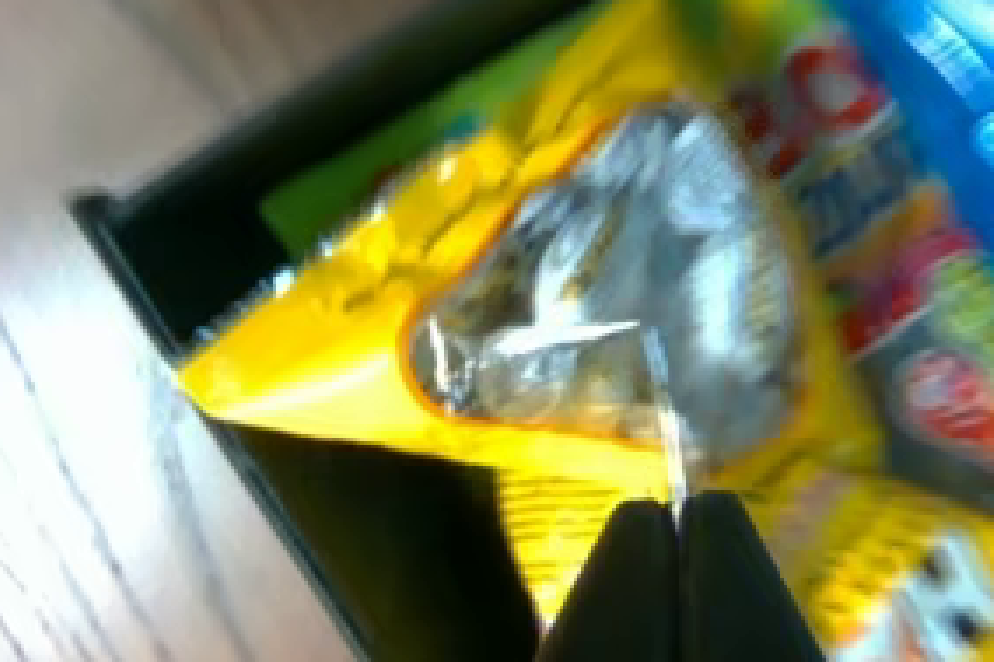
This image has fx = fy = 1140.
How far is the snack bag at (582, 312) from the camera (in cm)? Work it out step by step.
True span ~ 7.9 cm
Edges: (345, 436), (776, 211)
Apparent span = sqrt((776 - 345)**2 + (436 - 211)**2) = 486 px
Distance = focal length * true span / apparent span = 1140 * 7.9 / 486 = 18.5 cm
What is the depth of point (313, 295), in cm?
16.8
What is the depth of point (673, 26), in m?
0.207
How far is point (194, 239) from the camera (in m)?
0.198
